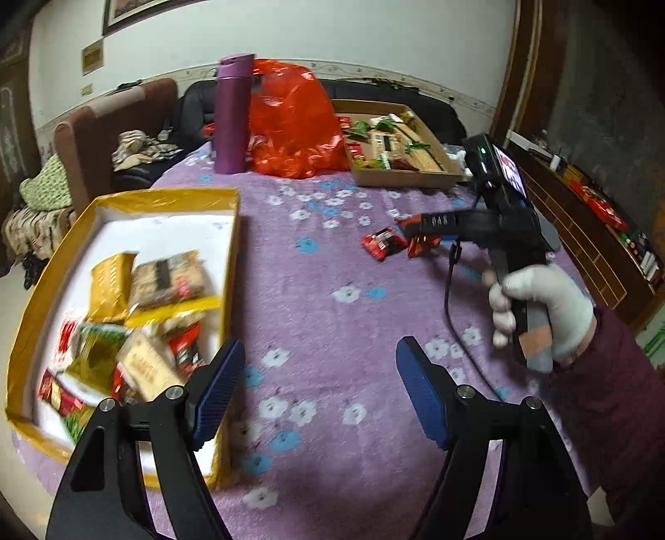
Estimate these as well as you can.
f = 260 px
Q: depth from camera for the point at (459, 130)
A rough figure will do. Tell me briefly.
A: 1.31 metres.
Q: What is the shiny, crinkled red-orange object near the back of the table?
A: It is a plastic bag.
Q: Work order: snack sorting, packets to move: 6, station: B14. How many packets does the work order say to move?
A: The work order says to move 6 packets.
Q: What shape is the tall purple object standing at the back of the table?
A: A tall cylinder
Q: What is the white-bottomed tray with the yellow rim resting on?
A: It is resting on the table with the purple floral cloth.
